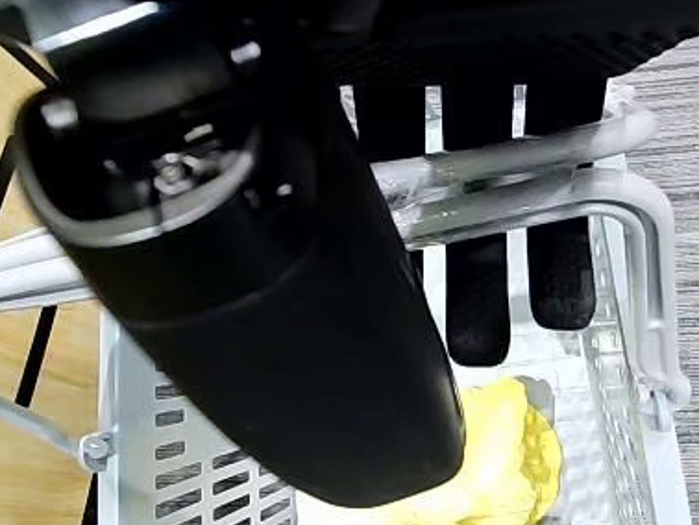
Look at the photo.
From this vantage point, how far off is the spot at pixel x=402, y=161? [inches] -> Around 3.9 in.
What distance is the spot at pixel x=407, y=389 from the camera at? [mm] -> The camera is 75 mm from the spot at pixel x=407, y=389.
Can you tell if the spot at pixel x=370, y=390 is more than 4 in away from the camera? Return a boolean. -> False
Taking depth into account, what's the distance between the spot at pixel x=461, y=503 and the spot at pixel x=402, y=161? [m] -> My estimate is 0.302 m.
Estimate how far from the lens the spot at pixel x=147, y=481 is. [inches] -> That's 12.1 in.
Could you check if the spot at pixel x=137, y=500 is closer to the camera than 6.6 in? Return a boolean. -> False
